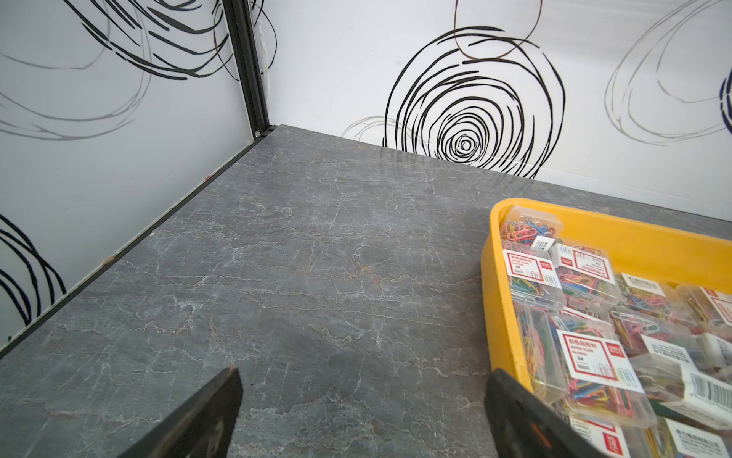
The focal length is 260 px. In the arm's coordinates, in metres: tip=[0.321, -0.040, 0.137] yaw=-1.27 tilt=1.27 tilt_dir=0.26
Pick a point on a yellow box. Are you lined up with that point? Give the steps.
Yellow box: at (636, 250)
Going straight down, the gripper lands at: (344, 444)
Offset right in the image ≈ 0.325 m
Offset up in the image ≈ 0.161 m
Image right, in the arm's axes = (cos(yaw), sin(yaw)) = (cos(-1.27), sin(-1.27)) = (0.296, -0.955)
Image up, in the arm's axes = (-sin(yaw), cos(yaw)) = (0.955, 0.296)
Move = offset right × image right + offset up × image up = 0.325 × (0.296, -0.955) + 0.161 × (0.955, 0.296) = (0.250, -0.263) m
New position = tip + move = (0.321, -0.040) + (0.250, -0.263) = (0.571, -0.303) m
Distance to move = √(0.250² + (-0.263)²) = 0.363 m
Lined up (within 0.02 m)? 0.363 ≥ 0.02, so no
